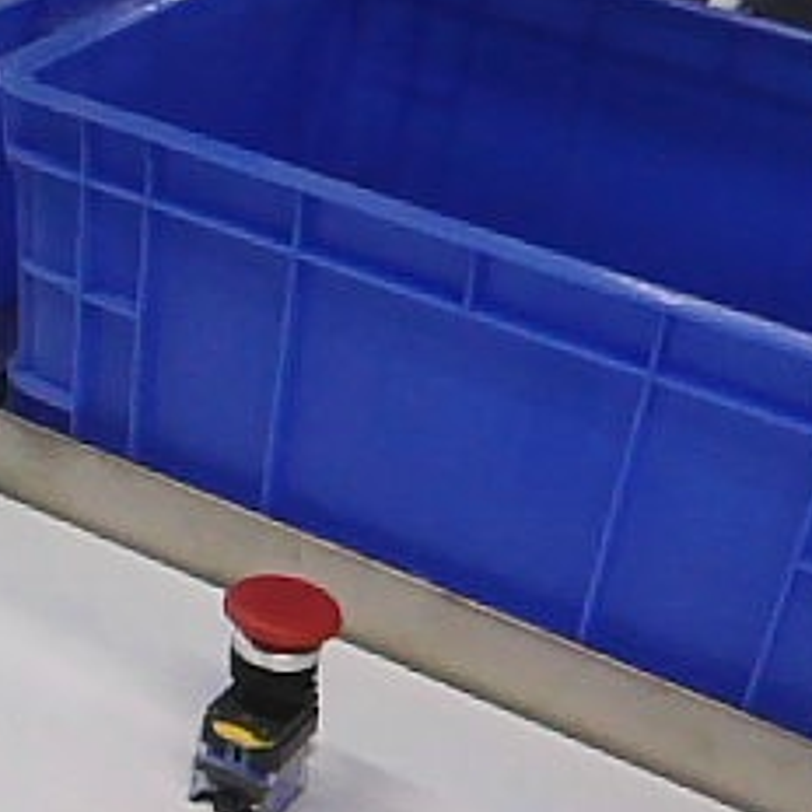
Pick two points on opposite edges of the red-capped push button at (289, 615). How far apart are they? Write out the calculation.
Real span ≈ 3.8 cm
Edge pixels: (224, 606), (342, 623)
Span in pixels = √((342 - 224)² + (623 - 606)²) = 119 px
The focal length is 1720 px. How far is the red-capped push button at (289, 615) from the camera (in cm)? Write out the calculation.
Depth = focal length × real span / span in pixels = 1720 × 3.8 / 119 = 54.9 cm
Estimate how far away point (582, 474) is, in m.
0.613
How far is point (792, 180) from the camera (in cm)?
83.1
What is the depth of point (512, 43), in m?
0.872
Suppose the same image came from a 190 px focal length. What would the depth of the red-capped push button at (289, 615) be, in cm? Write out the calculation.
Depth = focal length × real span / span in pixels = 190 × 3.8 / 119 = 6.1 cm
